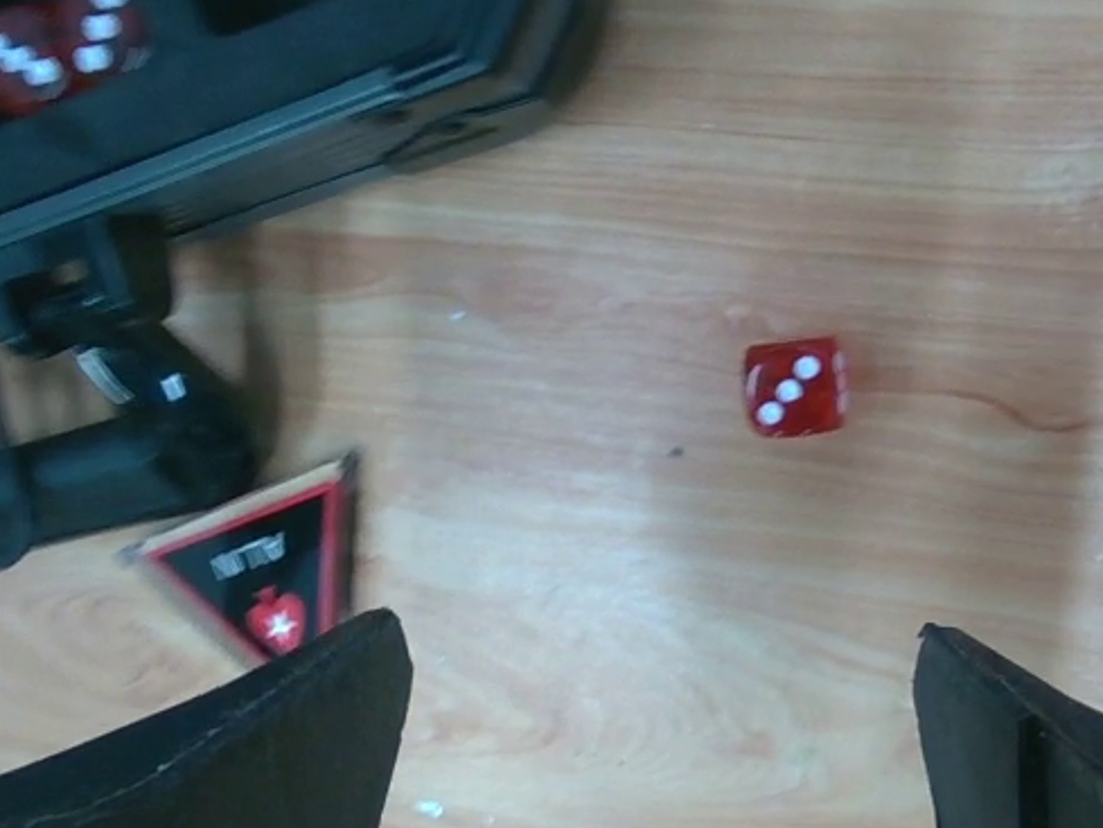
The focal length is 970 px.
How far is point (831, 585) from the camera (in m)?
0.201
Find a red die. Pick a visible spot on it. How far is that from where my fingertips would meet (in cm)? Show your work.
Where the fingertips would meet: pixel (657, 638), depth ≈ 14.9 cm
Red die: pixel (795, 389), depth ≈ 17.6 cm
Forward = object depth - fingertip depth = 17.6 - 14.9 = 2.7 cm
Right of the fingertips ≈ 2.4 cm
Down from the fingertips ≈ -4.2 cm
Distance = √(forward² + right² + down²) = √(2.7² + 2.4² + (-4.2)²) = 5.5 cm
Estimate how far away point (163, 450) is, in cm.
20.5
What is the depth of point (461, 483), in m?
0.217
